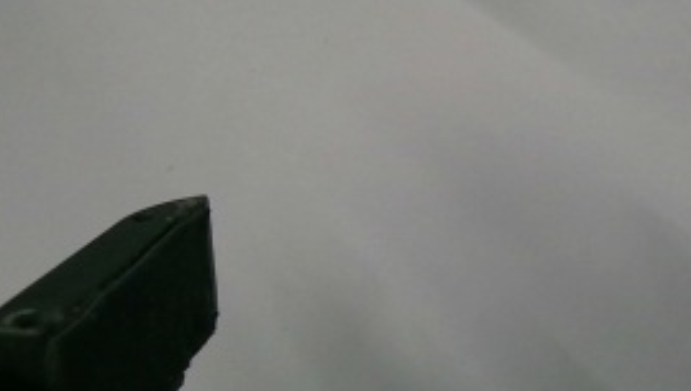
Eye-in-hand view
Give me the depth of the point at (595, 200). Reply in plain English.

From the look of it, the point at (595, 200) is 148 mm from the camera.

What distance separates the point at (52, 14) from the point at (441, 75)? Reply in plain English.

The distance from the point at (52, 14) to the point at (441, 75) is 182 mm.

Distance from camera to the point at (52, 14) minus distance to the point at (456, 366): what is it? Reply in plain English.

The depth gap between the point at (456, 366) and the farther point at (52, 14) is 131 mm.

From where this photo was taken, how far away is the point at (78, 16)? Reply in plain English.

The distance from the camera to the point at (78, 16) is 258 mm.

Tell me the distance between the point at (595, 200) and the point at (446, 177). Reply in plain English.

The distance separating the point at (595, 200) and the point at (446, 177) is roughly 43 mm.

